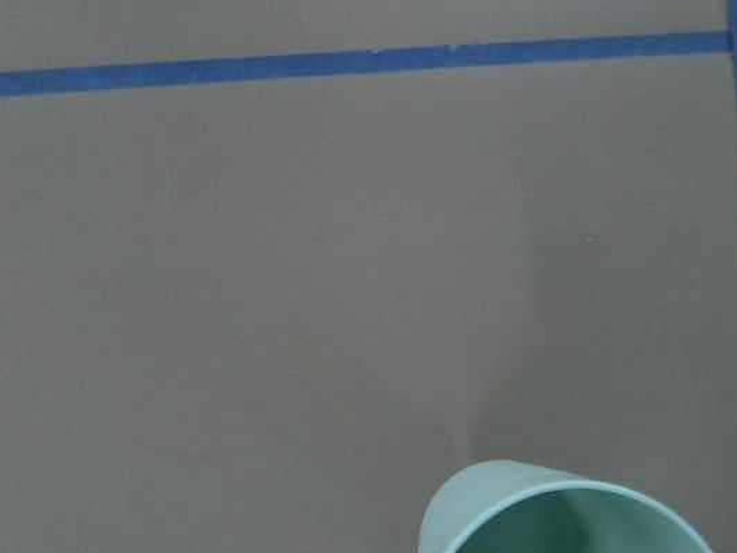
Roughly how far is pixel 127,247 from pixel 714,297 in the actual scene?
(A) 4 cm
(B) 7 cm
(C) 25 cm
(D) 13 cm
-> C
How far apart are pixel 624,440 and pixel 376,467 in real space, point to point?
(A) 39 cm
(B) 11 cm
(C) 20 cm
(D) 6 cm
-> B
How far from the camera would you say pixel 84,294 is?
(A) 78 cm
(B) 26 cm
(C) 45 cm
-> B
What's the distance from my viewpoint to pixel 127,247?
(A) 14 cm
(B) 26 cm
(C) 4 cm
(D) 7 cm
-> B
how far away is pixel 714,297 from the camera in this shot
(A) 17 cm
(B) 28 cm
-> B
What is the Euclidean distance between pixel 687,176 and pixel 84,294?
(A) 265 cm
(B) 122 cm
(C) 56 cm
(D) 26 cm
-> D
Estimate the camera's range to pixel 687,176.
(A) 51 cm
(B) 29 cm
(C) 9 cm
(D) 16 cm
-> B
distance camera pixel 624,440
(A) 13 cm
(B) 27 cm
(C) 6 cm
(D) 3 cm
-> B
